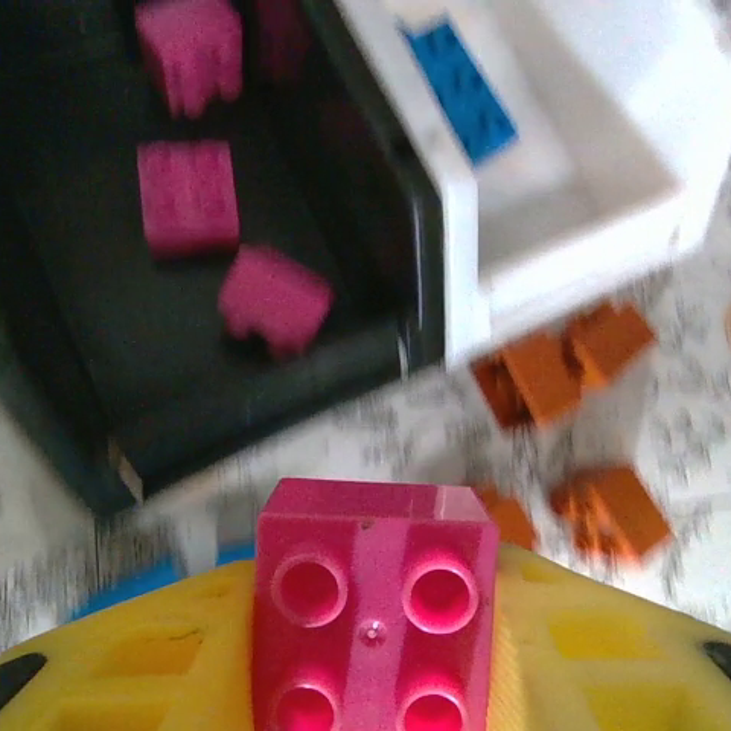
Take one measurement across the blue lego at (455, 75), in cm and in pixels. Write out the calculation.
True span ≈ 4.6 cm
Endpoints: (429, 29), (497, 151)
Span in pixels = √((497 - 429)² + (151 - 29)²) = 140 px
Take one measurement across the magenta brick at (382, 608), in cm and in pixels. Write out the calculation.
True span ≈ 2.9 cm
Endpoints: (254, 603), (493, 614)
Span in pixels = √((493 - 254)² + (614 - 603)²) = 239 px
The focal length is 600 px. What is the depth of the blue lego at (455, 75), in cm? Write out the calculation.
Depth = focal length × true span / span in pixels = 600 × 4.6 / 140 = 19.7 cm
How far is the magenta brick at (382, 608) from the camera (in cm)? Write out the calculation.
Depth = focal length × true span / span in pixels = 600 × 2.9 / 239 = 7.3 cm
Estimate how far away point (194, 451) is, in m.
0.173
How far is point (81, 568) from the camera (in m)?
0.195
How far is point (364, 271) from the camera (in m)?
0.203
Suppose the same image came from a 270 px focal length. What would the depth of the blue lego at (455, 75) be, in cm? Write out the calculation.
Depth = focal length × true span / span in pixels = 270 × 4.6 / 140 = 8.9 cm
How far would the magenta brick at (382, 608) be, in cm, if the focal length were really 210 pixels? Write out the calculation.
Depth = focal length × true span / span in pixels = 210 × 2.9 / 239 = 2.5 cm
